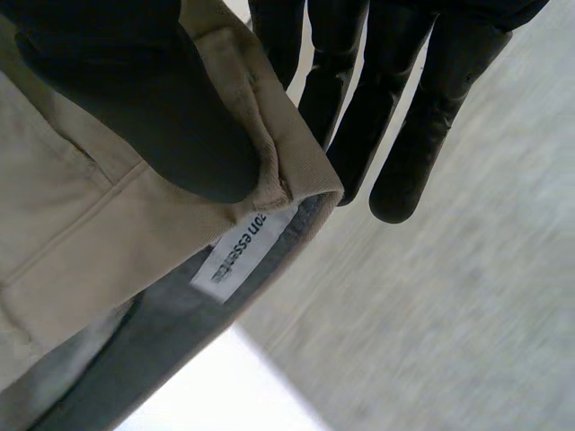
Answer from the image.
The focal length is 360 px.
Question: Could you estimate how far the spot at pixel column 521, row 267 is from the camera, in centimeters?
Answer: 58.1 cm

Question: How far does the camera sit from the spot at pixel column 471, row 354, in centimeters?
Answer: 59.2 cm

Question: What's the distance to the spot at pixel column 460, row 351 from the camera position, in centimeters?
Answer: 60.0 cm

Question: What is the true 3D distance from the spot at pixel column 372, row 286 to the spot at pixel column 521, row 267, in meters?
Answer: 0.250 m

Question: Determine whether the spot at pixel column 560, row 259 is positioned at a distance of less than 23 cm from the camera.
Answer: no

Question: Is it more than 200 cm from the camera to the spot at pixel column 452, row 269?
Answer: no

